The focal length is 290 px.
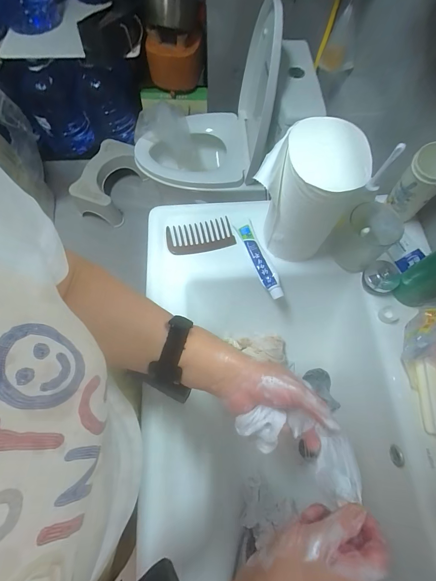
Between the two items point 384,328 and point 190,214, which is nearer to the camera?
point 384,328

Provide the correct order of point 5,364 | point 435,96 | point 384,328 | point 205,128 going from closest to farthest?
point 5,364 → point 384,328 → point 435,96 → point 205,128

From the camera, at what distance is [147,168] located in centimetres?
120.9

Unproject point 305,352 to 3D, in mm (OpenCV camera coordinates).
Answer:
(177, 126, 593)

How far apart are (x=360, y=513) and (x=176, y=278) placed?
390 millimetres

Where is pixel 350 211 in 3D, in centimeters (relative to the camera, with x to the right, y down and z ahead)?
(21.4, -12.7, 46.9)

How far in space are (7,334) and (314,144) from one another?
1.401 ft

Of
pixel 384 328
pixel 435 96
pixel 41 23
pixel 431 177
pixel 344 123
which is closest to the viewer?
pixel 344 123

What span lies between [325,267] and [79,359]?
0.446 m

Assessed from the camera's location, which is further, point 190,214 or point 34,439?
point 190,214

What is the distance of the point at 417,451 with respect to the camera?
1.382 ft

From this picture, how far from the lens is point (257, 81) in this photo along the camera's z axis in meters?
1.116

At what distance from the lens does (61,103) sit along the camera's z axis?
4.822ft

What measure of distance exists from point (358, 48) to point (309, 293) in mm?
690

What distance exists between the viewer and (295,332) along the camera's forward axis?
586 mm

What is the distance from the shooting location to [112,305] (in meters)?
0.299

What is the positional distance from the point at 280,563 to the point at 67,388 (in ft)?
0.736

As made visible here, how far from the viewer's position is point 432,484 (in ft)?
1.340

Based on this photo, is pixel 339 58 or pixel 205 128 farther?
pixel 205 128

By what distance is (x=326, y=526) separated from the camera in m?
0.253

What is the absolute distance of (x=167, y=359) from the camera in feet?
1.008

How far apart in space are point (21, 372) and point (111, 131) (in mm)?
1793

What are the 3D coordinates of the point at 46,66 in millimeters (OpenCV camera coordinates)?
(-785, -1021, 1327)
